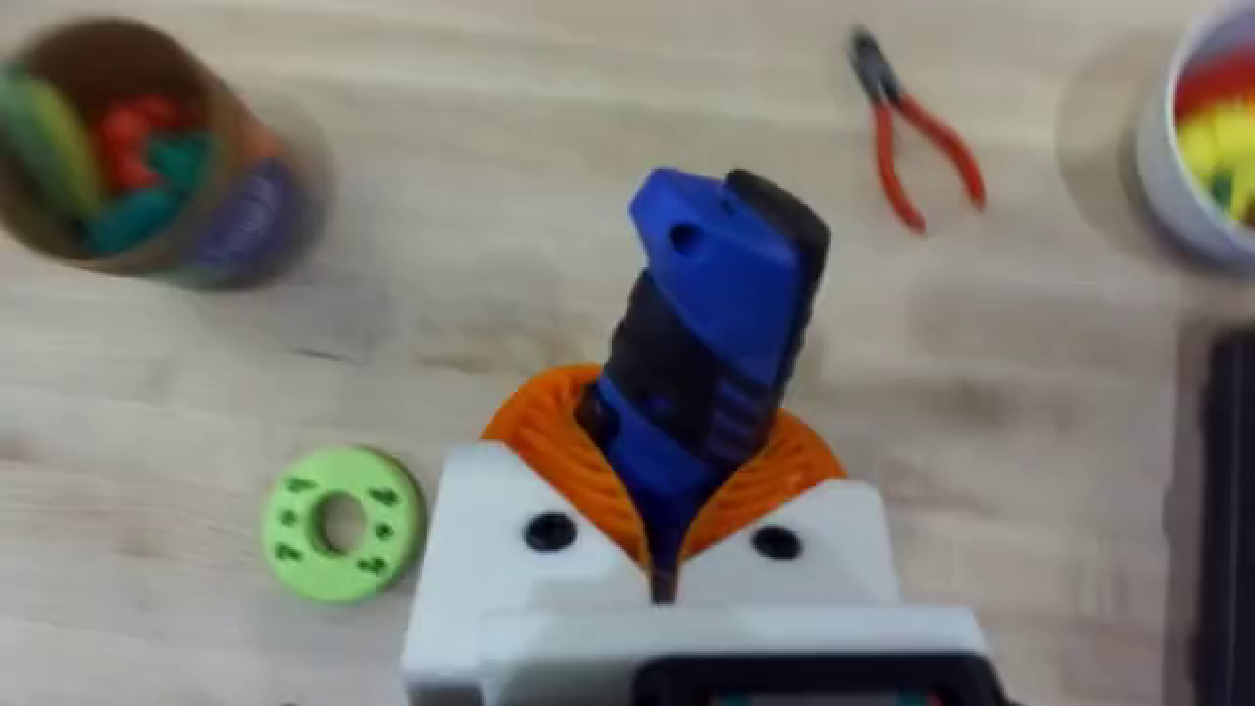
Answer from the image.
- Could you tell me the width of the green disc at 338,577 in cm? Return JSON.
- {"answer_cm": 9.2}
